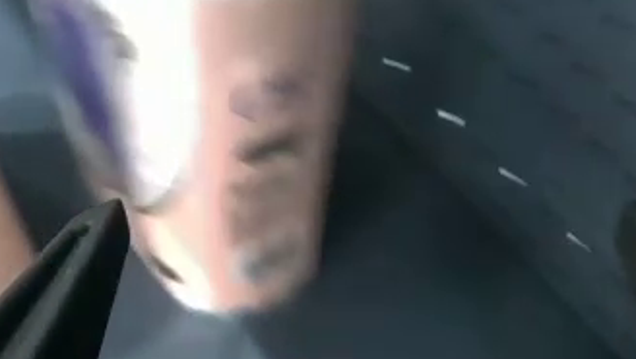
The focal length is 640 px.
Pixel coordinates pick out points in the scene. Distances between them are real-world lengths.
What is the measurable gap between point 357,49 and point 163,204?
0.613 feet

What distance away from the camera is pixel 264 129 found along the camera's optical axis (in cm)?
20.1

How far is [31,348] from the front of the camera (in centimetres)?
8.5

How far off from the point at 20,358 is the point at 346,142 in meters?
0.290

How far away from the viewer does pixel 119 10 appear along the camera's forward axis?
169 millimetres

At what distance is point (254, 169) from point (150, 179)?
0.130 feet

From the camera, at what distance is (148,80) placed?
18.4 centimetres

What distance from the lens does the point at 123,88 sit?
0.192m

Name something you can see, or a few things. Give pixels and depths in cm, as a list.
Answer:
- pack [167,92]: 18.5 cm

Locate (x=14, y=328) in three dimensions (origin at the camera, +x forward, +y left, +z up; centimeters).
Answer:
(9.1, 4.4, -2.2)

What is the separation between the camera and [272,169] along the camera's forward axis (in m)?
0.219

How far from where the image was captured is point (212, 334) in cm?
28.6

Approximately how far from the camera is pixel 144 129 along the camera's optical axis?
0.666 feet

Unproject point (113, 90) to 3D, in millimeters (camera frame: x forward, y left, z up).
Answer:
(195, 61, 26)
